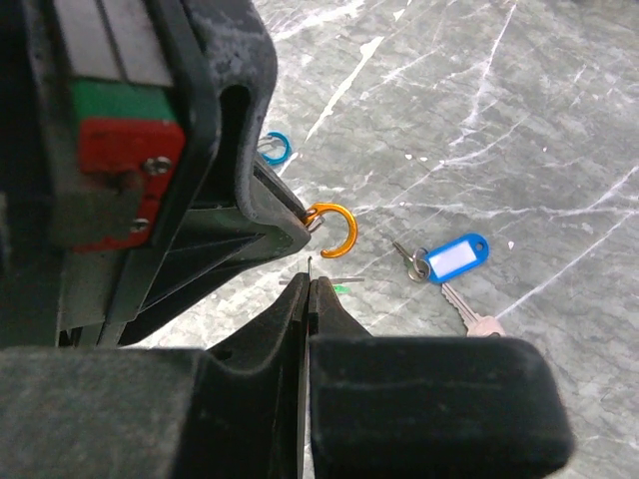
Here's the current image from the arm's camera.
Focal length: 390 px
sensor-to-surface at column 364, row 178 distance - 0.28m.
camera range to the surface at column 273, row 148 - 0.29m.
z offset the surface at column 362, row 277 from the surface at column 192, row 283 - 0.15m.
